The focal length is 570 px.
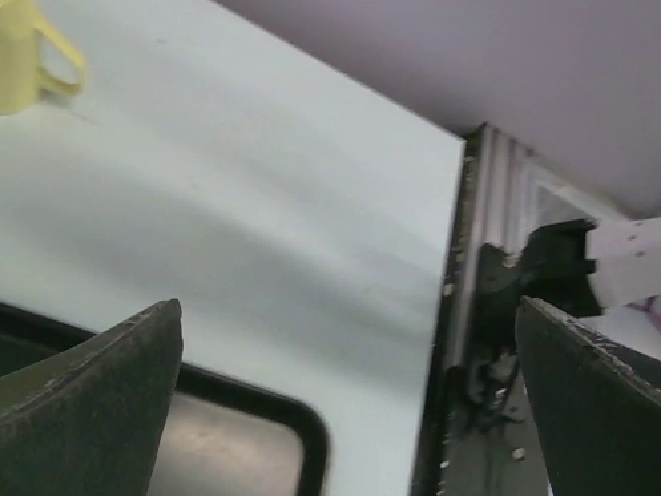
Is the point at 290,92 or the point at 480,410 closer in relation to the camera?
the point at 480,410

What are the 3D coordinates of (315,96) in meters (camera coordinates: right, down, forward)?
(-0.017, -0.179, 0.673)

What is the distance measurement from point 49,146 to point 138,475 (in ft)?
1.480

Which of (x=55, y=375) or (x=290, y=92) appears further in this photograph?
(x=290, y=92)

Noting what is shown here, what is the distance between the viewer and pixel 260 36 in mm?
684

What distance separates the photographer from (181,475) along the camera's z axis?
0.417 m

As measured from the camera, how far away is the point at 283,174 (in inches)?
23.44

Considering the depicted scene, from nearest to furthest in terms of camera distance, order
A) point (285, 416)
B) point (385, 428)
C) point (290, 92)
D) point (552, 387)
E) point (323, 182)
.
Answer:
point (552, 387) → point (285, 416) → point (385, 428) → point (323, 182) → point (290, 92)

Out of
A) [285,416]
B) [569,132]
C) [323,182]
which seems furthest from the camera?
[569,132]

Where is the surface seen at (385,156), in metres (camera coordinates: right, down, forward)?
(0.065, -0.108, 0.673)

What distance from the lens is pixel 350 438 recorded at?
0.485m

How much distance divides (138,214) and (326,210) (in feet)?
0.611

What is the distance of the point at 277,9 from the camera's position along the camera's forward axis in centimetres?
73.5

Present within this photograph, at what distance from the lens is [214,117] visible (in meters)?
0.594

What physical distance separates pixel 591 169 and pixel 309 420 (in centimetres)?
58.2

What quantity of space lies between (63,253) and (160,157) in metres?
0.131

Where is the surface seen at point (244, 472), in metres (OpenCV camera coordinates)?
(-0.065, 0.169, 0.435)

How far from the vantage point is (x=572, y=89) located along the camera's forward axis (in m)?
0.720

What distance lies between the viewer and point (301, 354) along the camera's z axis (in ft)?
1.655

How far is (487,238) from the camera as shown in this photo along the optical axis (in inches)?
26.51

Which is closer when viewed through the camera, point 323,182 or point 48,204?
point 48,204

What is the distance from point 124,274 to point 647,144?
681mm

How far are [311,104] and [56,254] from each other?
331mm
